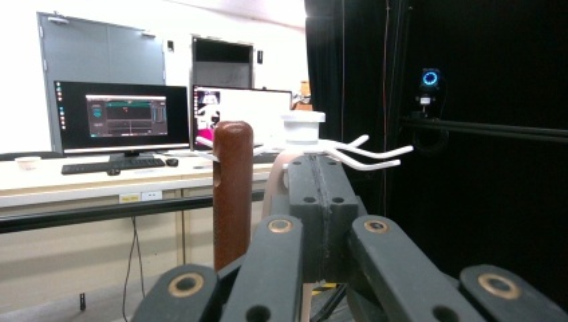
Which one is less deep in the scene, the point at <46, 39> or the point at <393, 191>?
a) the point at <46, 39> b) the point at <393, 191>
b)
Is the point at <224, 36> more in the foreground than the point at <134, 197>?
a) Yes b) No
b)
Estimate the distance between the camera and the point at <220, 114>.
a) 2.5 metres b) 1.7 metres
b)
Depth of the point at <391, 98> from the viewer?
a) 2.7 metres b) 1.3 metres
b)
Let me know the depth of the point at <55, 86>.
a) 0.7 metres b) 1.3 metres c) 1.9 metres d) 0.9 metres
b)
